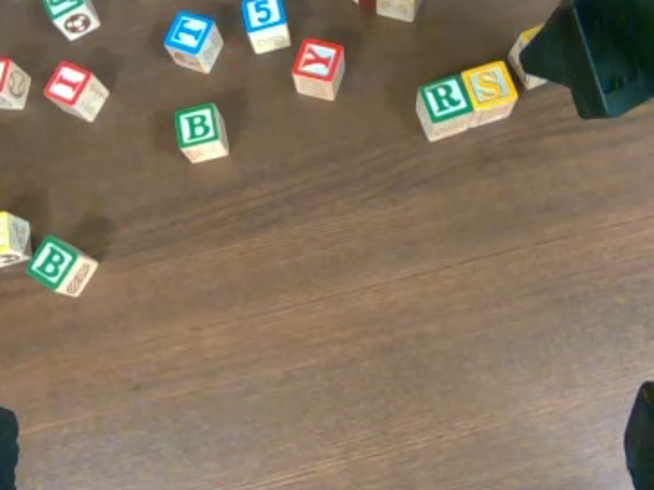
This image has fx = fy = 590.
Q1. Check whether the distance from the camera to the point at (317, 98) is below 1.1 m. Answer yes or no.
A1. yes

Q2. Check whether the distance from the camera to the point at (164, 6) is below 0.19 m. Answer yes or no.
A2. no

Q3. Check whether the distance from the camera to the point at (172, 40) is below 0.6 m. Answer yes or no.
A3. yes

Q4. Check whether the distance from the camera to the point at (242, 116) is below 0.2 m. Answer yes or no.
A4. no

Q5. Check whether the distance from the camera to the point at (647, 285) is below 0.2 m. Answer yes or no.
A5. no

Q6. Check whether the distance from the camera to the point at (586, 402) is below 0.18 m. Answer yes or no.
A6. no

